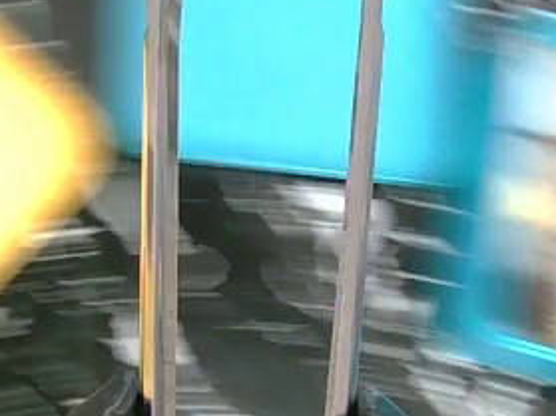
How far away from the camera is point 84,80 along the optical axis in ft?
1.342

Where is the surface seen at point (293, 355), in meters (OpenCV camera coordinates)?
(0.008, 0.076, 0.397)

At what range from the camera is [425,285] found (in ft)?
1.404

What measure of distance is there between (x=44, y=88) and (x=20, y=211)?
0.068 metres

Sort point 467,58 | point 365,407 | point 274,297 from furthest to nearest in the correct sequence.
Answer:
point 467,58 → point 274,297 → point 365,407

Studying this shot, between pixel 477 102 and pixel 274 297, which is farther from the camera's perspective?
pixel 477 102

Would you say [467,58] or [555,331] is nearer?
[555,331]

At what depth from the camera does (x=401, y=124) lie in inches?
17.74

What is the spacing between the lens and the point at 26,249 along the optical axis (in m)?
0.374

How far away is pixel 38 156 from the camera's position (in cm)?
38.7

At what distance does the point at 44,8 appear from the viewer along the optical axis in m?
0.415

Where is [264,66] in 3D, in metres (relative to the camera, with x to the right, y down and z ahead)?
(-0.008, -0.076, 0.438)

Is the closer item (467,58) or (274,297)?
(274,297)

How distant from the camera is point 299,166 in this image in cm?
42.5

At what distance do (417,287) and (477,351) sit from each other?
0.154 feet

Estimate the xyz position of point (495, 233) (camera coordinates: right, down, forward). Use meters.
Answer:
(0.117, 0.015, 0.424)

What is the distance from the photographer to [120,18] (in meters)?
0.424

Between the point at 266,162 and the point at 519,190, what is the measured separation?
14.2 centimetres

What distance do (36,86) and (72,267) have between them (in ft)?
0.314

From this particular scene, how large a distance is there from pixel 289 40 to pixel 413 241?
131 millimetres

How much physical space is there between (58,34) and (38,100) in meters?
0.039

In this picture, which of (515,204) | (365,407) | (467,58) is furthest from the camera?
(467,58)

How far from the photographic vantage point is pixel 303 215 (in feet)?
1.379
